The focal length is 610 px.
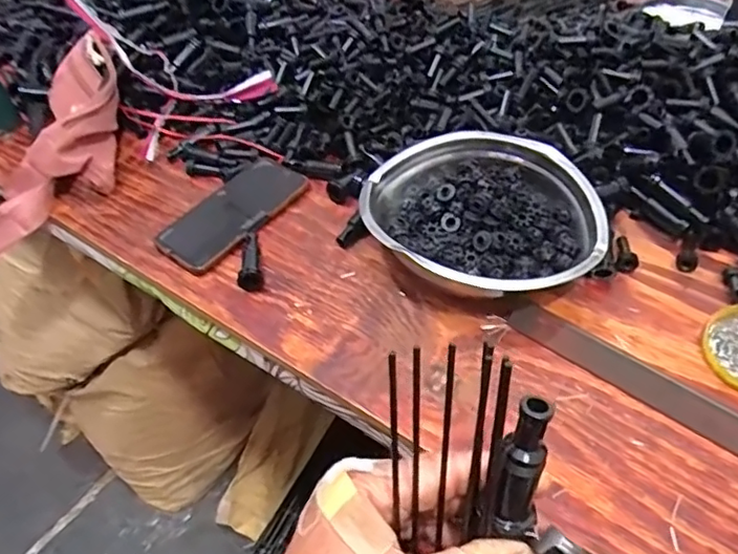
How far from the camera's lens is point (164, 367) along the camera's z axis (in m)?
1.037

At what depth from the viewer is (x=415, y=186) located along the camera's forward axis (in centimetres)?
64.1

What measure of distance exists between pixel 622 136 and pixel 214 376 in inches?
30.88

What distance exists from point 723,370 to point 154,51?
2.532 feet

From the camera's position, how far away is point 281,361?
0.537 m

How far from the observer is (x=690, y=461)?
0.440m

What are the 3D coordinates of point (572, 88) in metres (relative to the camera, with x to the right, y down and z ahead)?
(0.219, -0.202, 0.652)

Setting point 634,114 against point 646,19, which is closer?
point 634,114

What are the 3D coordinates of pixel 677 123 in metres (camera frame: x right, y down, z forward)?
(0.303, -0.151, 0.597)

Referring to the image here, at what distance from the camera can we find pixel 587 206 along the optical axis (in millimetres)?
545

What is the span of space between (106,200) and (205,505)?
30.81 inches

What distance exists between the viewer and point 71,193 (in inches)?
28.09

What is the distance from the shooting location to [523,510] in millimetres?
254

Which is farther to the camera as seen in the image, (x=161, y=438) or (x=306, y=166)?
(x=161, y=438)

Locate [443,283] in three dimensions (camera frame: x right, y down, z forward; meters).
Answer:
(0.065, 0.006, 0.526)

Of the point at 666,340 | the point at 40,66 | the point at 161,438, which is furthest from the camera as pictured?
the point at 161,438

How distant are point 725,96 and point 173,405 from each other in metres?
0.956

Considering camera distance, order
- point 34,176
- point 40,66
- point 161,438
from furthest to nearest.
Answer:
point 161,438 → point 40,66 → point 34,176

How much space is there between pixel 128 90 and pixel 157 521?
86.5 centimetres

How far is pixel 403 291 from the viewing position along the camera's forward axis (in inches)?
22.27

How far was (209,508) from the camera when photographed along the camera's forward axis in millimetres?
1240

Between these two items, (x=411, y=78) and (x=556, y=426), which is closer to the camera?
(x=556, y=426)

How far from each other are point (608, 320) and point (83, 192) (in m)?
0.603
